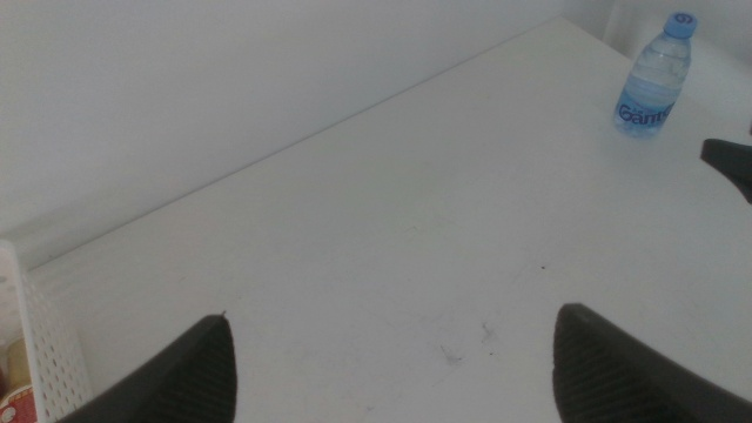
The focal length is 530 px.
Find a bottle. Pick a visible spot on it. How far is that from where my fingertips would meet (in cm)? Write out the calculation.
Where the fingertips would meet: at (398, 342), depth ≈ 11.9 cm
Bottle: at (656, 76), depth ≈ 64.0 cm
Forward = object depth - fingertip depth = 64.0 - 11.9 = 52.1 cm
Right of the fingertips ≈ 32.5 cm
Down from the fingertips ≈ -19.4 cm
Total distance = √(forward² + right² + down²) = √(52.1² + 32.5² + (-19.4)²) = 64.4 cm
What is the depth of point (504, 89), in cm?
79.0
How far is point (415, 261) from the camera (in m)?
0.623
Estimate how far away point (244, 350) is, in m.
0.570
